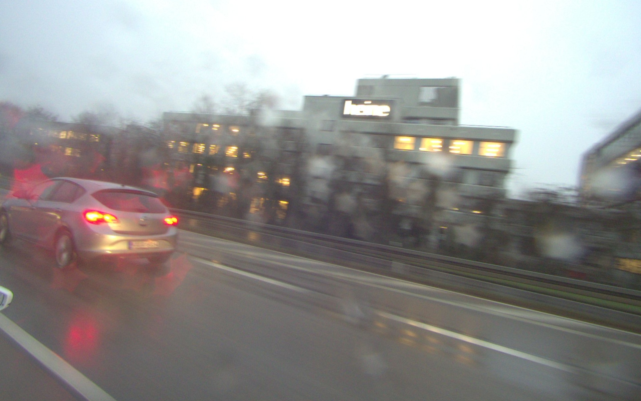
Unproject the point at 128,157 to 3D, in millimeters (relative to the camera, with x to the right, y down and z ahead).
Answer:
(-24547, -6359, 41832)

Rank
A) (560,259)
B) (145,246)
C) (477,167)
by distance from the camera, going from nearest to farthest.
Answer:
(145,246), (560,259), (477,167)

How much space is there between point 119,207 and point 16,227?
3.04 m

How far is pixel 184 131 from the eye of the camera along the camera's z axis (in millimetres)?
43161

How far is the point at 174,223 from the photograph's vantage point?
17.8 ft

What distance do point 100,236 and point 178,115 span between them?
62.7m

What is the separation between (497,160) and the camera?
4016 cm

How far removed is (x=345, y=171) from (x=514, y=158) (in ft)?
67.4

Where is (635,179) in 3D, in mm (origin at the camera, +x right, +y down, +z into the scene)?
(8624, -785, 9076)

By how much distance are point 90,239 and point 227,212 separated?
101 ft

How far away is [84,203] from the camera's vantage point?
197 inches

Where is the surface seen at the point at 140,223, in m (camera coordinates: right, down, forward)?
(-2.76, 0.20, 5.00)

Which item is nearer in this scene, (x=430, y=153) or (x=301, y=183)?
(x=301, y=183)

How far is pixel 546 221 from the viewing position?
27.6 meters

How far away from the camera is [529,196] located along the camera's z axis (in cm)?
2478

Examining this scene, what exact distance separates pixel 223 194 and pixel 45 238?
34.6m

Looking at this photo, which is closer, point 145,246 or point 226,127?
point 145,246

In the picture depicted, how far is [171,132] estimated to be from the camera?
4203 cm

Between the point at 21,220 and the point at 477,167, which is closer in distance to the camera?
the point at 21,220

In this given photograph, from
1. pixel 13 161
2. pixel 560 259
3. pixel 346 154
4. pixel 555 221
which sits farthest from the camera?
pixel 13 161

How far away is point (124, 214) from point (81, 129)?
160 feet

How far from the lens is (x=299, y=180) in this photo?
31013 mm

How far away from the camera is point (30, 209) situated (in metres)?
5.95
